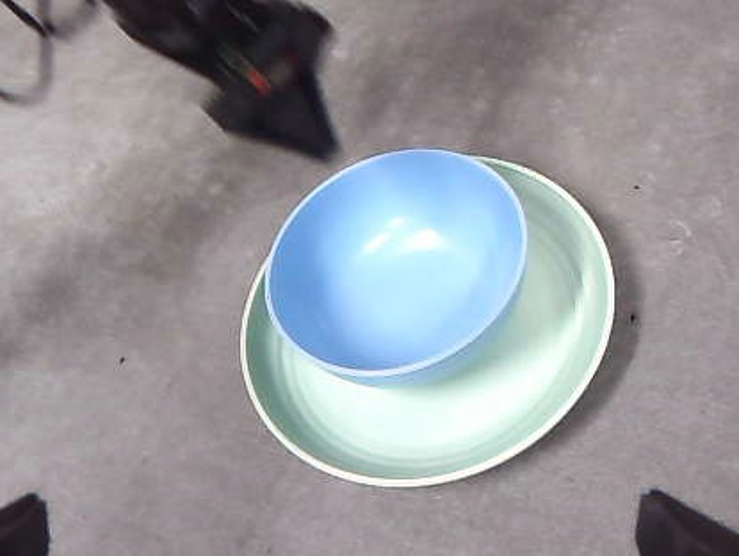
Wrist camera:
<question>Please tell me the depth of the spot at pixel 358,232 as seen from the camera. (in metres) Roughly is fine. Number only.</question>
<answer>0.47</answer>
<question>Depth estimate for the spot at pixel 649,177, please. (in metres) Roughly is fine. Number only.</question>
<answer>0.45</answer>
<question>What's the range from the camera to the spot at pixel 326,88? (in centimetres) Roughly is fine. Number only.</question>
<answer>58</answer>
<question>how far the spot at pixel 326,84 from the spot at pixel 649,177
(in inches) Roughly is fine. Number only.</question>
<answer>9</answer>
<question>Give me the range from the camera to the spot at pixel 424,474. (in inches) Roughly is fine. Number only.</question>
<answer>15</answer>
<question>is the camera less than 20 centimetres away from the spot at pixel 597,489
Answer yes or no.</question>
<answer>No</answer>
